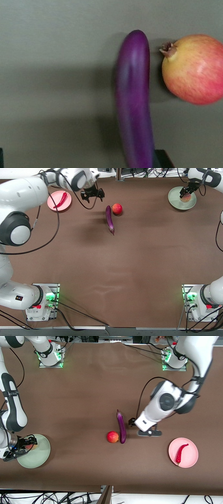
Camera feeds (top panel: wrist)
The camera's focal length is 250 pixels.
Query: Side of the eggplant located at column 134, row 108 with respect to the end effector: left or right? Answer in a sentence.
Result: Relative to the gripper, the eggplant located at column 134, row 108 is on the right.
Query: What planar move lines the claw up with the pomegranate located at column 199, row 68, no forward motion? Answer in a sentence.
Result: Lining the jaws up with the pomegranate located at column 199, row 68 requires a translation of 117 millimeters right and 43 millimeters up.
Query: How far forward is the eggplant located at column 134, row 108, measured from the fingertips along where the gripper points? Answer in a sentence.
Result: For the fingertips to be even with the eggplant located at column 134, row 108, the arm must advance 126 millimeters.
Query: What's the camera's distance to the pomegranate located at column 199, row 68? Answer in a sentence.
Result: Along the camera's viewing axis, the pomegranate located at column 199, row 68 is 258 millimeters out.
